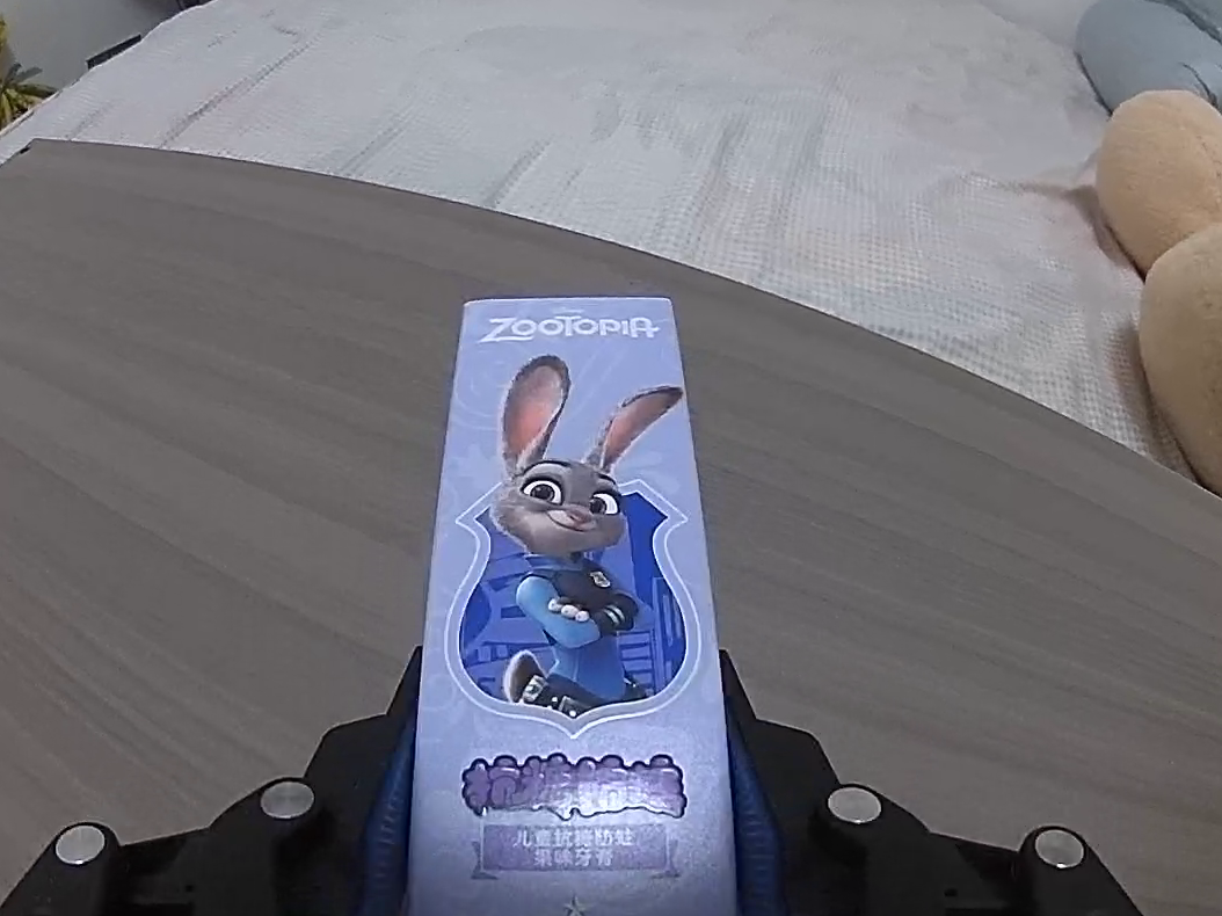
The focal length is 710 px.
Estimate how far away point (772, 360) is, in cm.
19.7
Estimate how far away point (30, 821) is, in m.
0.107
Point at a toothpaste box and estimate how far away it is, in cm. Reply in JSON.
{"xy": [573, 892], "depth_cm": 8.1}
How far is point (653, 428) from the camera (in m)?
0.125
